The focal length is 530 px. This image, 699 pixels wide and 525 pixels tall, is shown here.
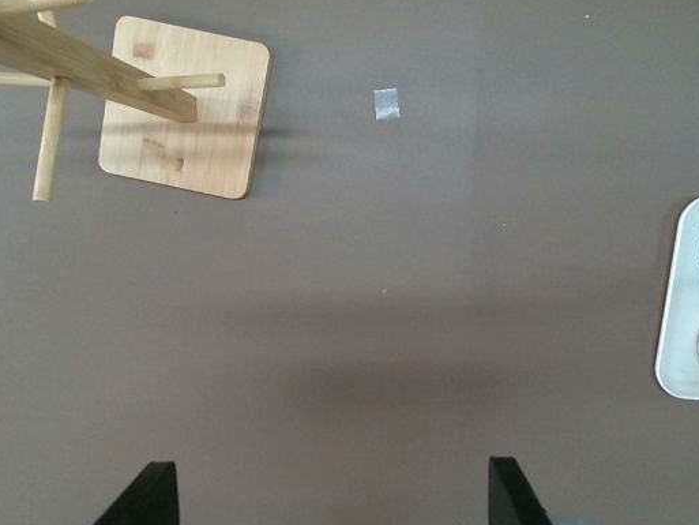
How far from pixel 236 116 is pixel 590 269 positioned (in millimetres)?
405

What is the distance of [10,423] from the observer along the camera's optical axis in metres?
0.624

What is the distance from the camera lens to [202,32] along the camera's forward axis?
54.5cm

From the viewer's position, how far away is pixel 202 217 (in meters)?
0.575

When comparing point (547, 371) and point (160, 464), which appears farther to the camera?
point (547, 371)

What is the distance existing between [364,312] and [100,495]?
0.386m

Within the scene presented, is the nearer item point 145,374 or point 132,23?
point 132,23

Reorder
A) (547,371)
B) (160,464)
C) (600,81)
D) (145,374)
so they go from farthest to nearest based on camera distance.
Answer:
1. (145,374)
2. (547,371)
3. (600,81)
4. (160,464)

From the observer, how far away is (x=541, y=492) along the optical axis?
1.916ft

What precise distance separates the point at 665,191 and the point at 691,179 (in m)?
0.029

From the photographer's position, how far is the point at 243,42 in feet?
1.781

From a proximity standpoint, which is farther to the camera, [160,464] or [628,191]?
[628,191]

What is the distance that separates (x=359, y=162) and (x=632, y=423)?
1.359ft

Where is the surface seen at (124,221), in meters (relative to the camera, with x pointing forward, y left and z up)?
(0.583, 0.244, 0.044)

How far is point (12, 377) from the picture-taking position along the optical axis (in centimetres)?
61.6

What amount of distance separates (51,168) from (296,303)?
29.6 cm

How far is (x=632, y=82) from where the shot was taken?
0.522 m

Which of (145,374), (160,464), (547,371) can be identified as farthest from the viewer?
(145,374)

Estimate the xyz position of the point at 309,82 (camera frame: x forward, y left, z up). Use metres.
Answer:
(0.548, 0.040, 0.185)

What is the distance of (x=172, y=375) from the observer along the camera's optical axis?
1.971 feet

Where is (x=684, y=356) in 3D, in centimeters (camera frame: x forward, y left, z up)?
(55.0, -36.1, -10.1)

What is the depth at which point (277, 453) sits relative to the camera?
0.603 metres

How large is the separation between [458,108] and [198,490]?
0.519 metres
